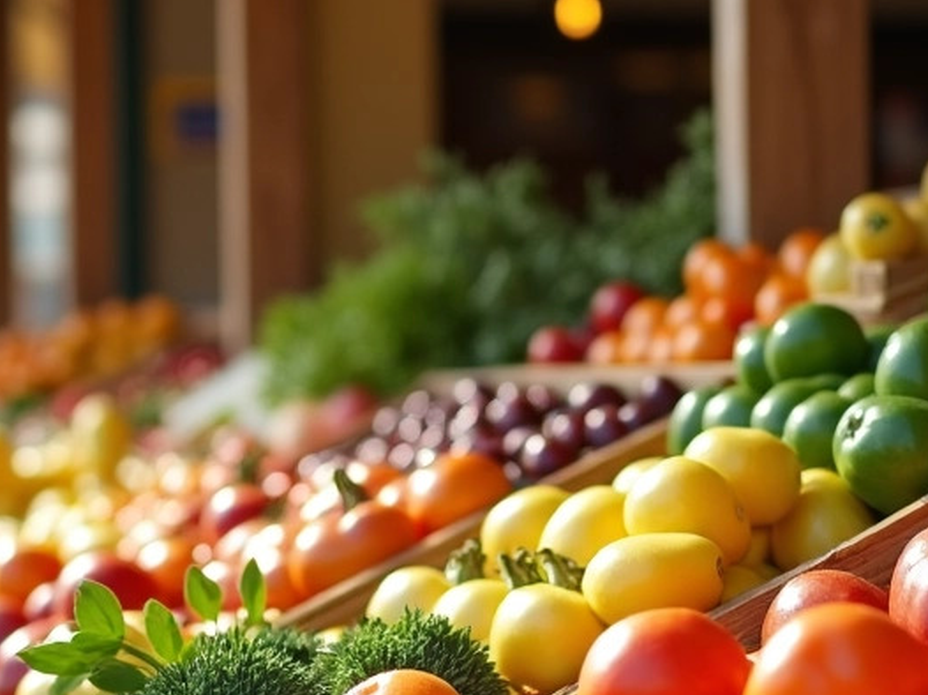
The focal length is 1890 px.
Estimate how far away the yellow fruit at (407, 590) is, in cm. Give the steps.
Endpoints: (365, 612), (449, 584)
Actual size ≈ 11.7 cm
Apparent size = sqrt((449 - 365)^2 + (612 - 584)^2) = 89 px
Distance from the camera = focal length * actual size / apparent size = 1890 * 11.7 / 89 = 248.5 cm
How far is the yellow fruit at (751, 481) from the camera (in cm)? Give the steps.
Endpoints: (705, 430), (786, 514)
Actual size ≈ 14.2 cm
Apparent size = sqrt((786 - 705)^2 + (514 - 430)^2) = 117 px
Distance from the camera = focal length * actual size / apparent size = 1890 * 14.2 / 117 = 229.4 cm
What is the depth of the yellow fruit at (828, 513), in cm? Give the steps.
Endpoints: (774, 563), (868, 508)
Actual size ≈ 13.3 cm
Apparent size = sqrt((868 - 774)^2 + (563 - 508)^2) = 109 px
Distance from the camera = focal length * actual size / apparent size = 1890 * 13.3 / 109 = 230.6 cm
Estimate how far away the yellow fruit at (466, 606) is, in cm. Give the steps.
Endpoints: (500, 578), (474, 639)
Actual size ≈ 8.2 cm
Apparent size = sqrt((500 - 474)^2 + (639 - 578)^2) = 66 px
Distance from the camera = focal length * actual size / apparent size = 1890 * 8.2 / 66 = 234.8 cm
